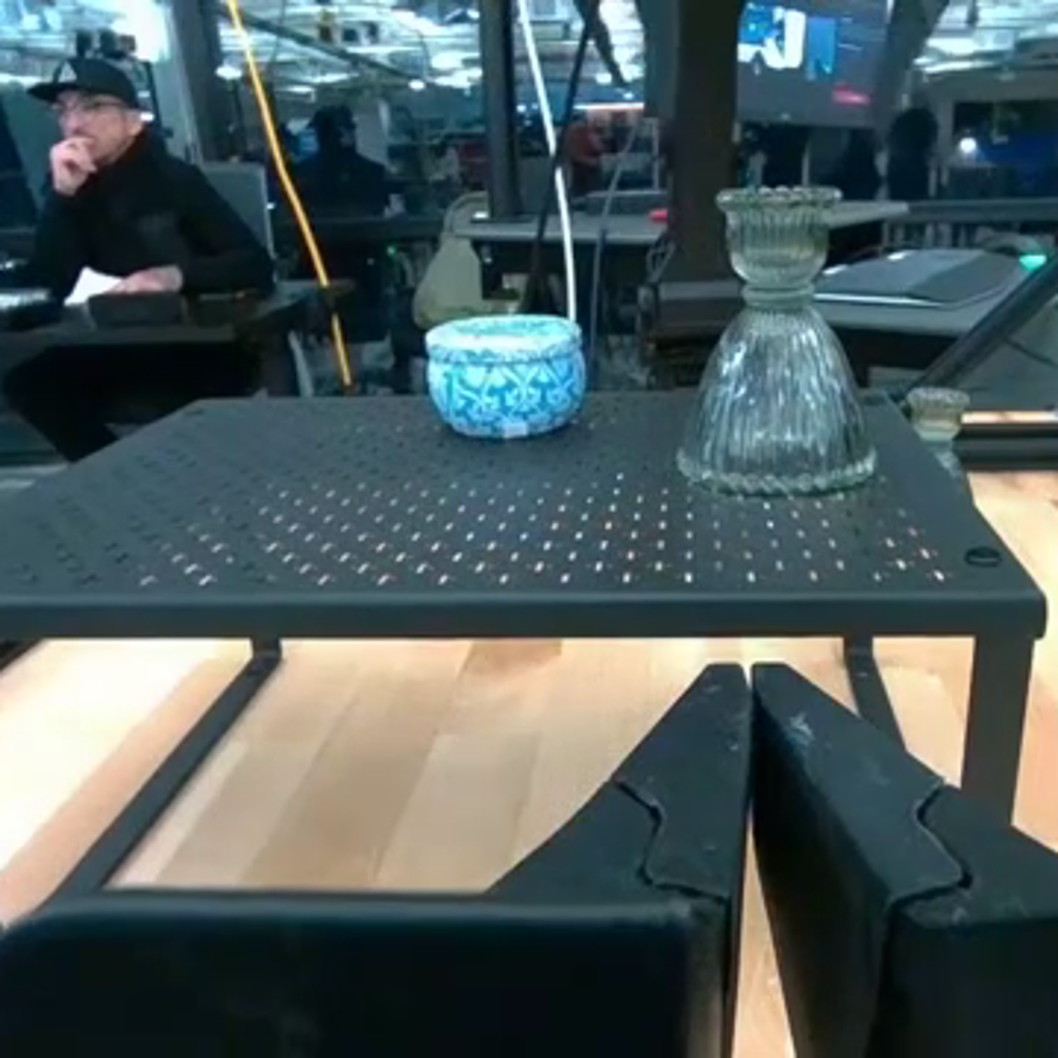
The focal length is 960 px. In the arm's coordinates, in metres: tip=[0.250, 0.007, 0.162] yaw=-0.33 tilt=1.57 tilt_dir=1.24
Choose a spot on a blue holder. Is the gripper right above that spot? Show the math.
Blue holder: at (504, 374)
Going straight down, the gripper lands: below the picture
Gap right in the picture ≈ -0.068 m
Gap up in the picture ≈ 0.274 m
Picture right, in the arm's axes = (cos(yaw), sin(yaw)) = (cos(-0.33), sin(-0.33)) = (0.946, -0.324)
Picture up, in the arm's axes = (-sin(yaw), cos(yaw)) = (0.324, 0.946)
Move = gap right × picture right + gap up × picture up = -0.068 × (0.946, -0.324) + 0.274 × (0.324, 0.946) = (0.024, 0.281) m
Target = tip + move = (0.250, 0.007) + (0.024, 0.281) = (0.274, 0.288) m
Distance to move = √(0.024² + 0.281²) = 0.282 m
Lined up (within 0.02 m)? 0.282 ≥ 0.02, so no
